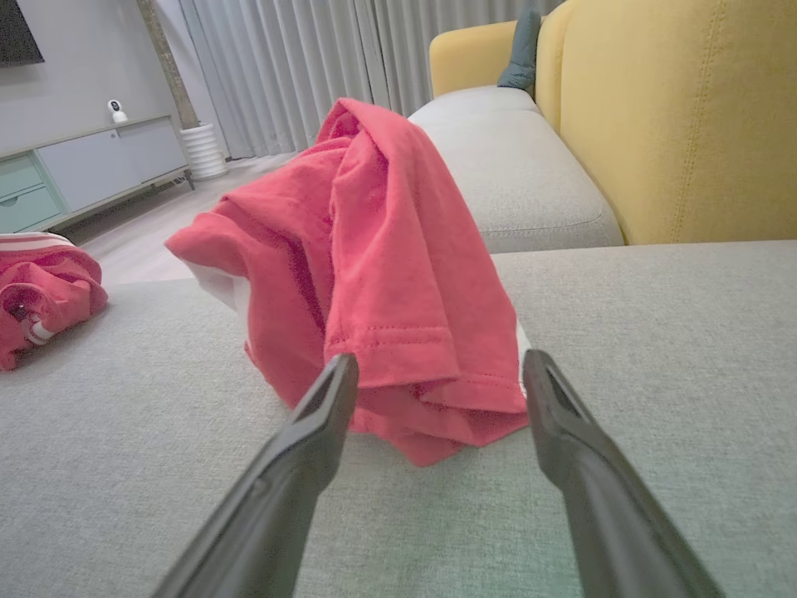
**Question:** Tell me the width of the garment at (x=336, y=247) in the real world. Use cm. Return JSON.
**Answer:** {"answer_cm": 11.6}

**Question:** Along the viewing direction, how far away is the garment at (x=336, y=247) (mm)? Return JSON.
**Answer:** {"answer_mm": 151}

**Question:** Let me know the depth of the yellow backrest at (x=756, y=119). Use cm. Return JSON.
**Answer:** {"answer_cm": 39.5}

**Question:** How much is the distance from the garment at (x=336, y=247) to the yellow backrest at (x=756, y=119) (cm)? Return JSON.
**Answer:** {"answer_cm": 46.9}

